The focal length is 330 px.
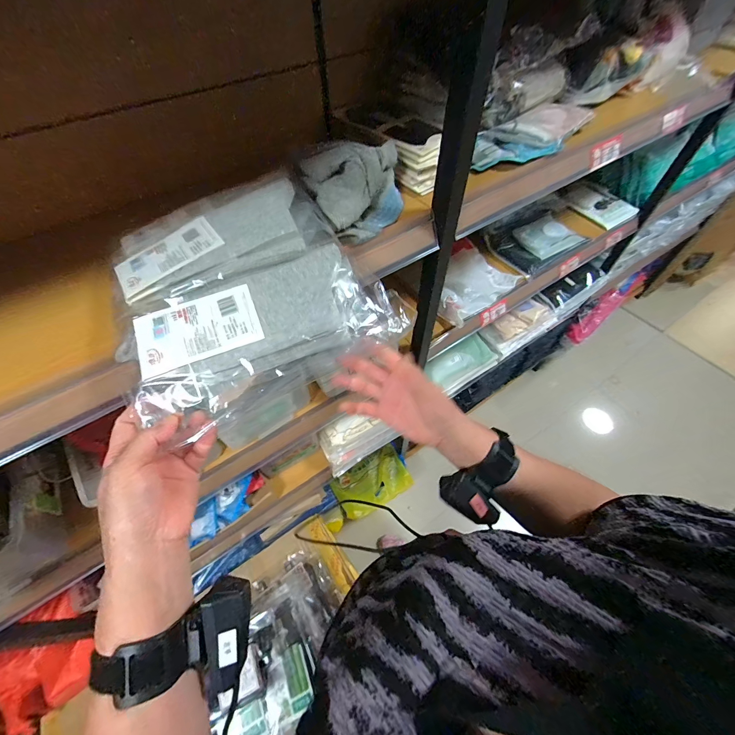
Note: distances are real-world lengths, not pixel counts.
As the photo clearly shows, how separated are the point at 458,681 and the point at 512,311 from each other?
109.2 cm

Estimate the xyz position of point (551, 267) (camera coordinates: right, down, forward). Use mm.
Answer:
(548, -296, 990)

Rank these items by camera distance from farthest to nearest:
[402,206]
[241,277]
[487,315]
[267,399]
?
[487,315]
[267,399]
[402,206]
[241,277]

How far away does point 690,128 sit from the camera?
104.1 cm

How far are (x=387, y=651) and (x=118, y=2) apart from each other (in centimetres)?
81.8

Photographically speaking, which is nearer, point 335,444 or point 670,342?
point 335,444

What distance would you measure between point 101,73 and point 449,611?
2.624 ft

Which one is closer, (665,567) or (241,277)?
(665,567)

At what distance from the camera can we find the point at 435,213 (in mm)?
480

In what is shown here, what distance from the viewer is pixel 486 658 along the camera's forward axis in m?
0.193

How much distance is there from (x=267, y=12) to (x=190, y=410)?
0.620 metres

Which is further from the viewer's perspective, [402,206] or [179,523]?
[402,206]

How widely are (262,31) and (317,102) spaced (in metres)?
0.118

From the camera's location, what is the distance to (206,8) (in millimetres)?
496

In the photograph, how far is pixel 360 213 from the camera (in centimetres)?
44.4

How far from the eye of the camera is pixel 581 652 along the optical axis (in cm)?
17.2

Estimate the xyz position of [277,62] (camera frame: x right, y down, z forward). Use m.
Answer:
(-0.150, -0.506, 0.553)

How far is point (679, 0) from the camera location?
73.8cm

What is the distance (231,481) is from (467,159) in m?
0.865

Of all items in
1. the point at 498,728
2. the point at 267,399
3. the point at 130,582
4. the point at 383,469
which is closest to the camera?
the point at 498,728

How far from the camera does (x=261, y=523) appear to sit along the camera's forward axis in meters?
1.005

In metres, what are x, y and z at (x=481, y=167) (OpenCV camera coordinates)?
(0.188, -0.332, 0.551)

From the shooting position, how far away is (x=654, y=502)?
0.288 metres
